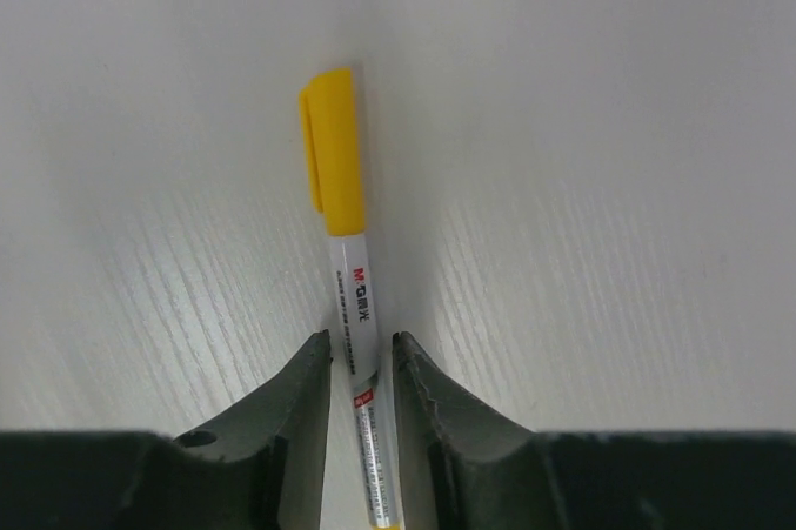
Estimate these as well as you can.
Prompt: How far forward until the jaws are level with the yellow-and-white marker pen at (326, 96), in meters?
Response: 0.039 m

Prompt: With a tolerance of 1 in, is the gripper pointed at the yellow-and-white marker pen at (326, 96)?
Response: no

